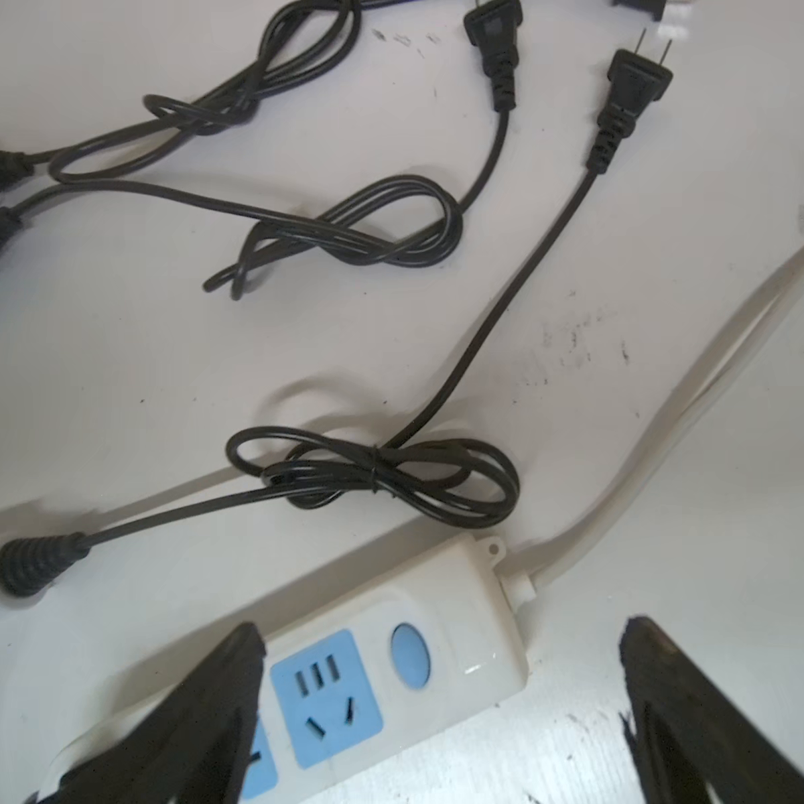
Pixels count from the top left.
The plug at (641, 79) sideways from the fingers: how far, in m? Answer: 0.093 m right
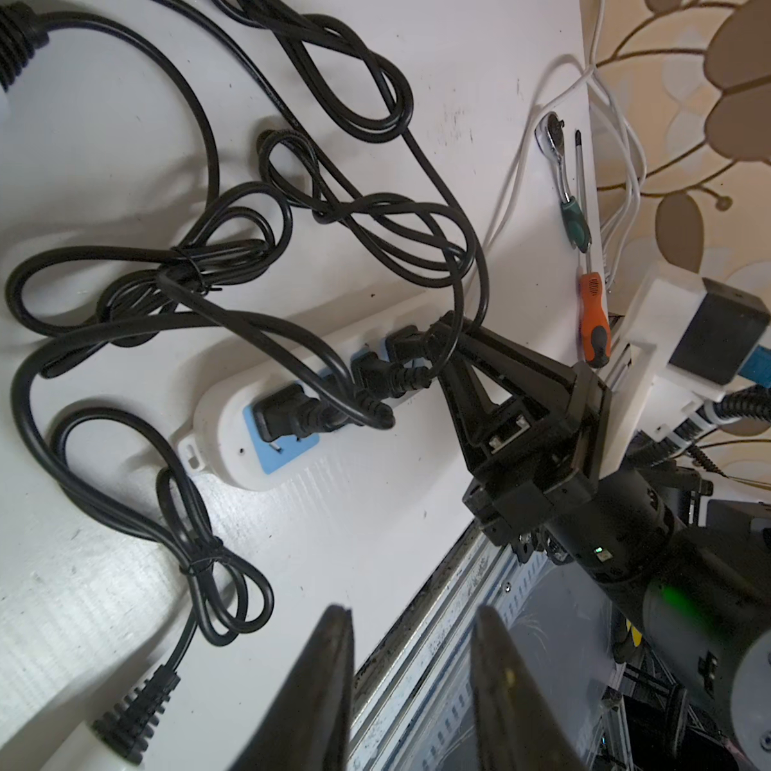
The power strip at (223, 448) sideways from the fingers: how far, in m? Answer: 0.084 m left
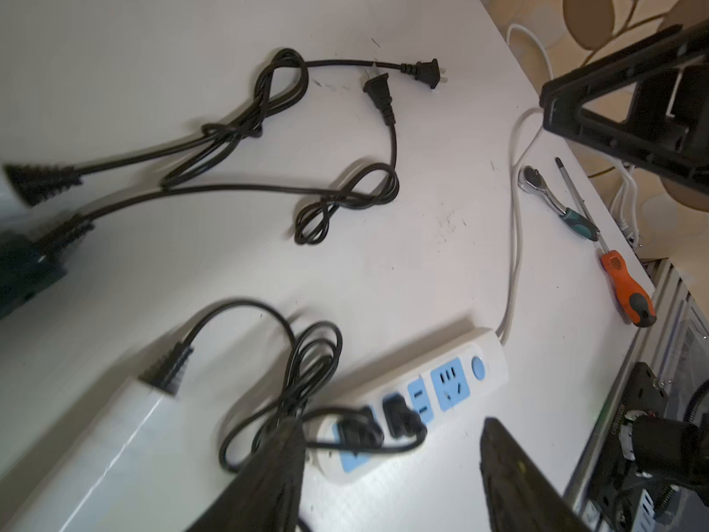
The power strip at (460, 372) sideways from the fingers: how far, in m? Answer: 0.061 m right
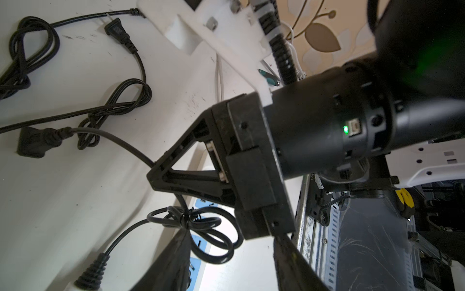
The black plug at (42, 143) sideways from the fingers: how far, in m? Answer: 0.182 m left
